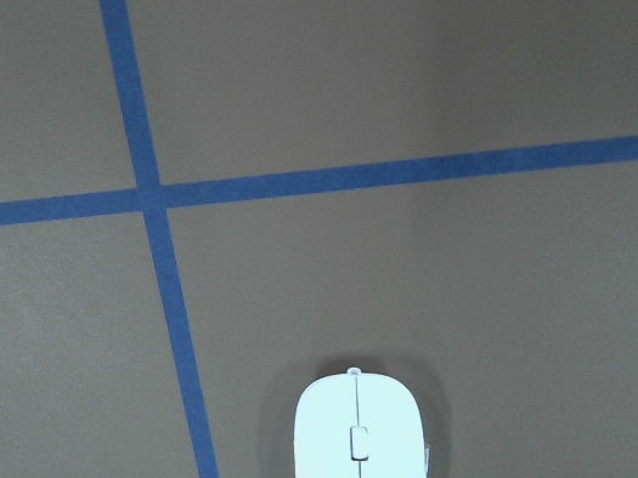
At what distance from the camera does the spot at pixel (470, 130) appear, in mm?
about 227 mm

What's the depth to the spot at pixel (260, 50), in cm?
about 21.6 cm

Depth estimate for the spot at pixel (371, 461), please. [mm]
about 257 mm

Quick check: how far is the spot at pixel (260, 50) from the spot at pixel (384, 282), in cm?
about 11.2 cm

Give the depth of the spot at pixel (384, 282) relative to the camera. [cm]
about 25.3 cm

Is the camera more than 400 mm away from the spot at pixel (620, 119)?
no

